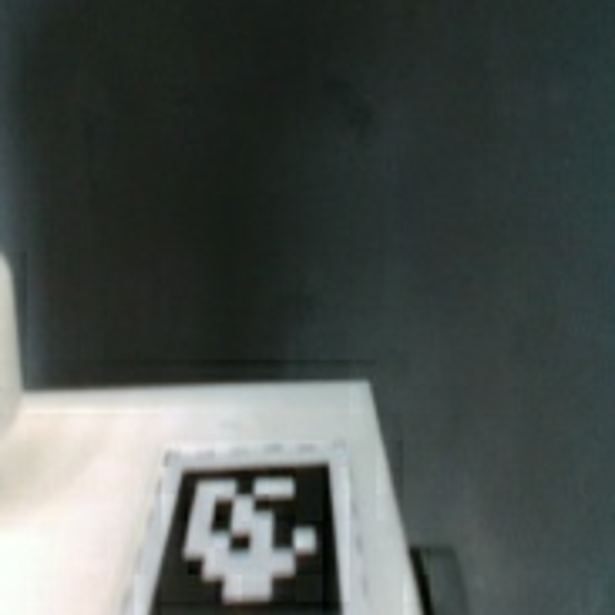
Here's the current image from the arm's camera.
Prompt: Tell me the distance between the camera and point <441, 173>. (in meters) Digits only.
Response: 0.14

Prompt: So how far is point <435, 132> from point <287, 371>, in meters? Digits only.
Response: 0.05

Prompt: At what distance from the camera does point <428, 354> appear, in meters? Digits only.
Response: 0.14

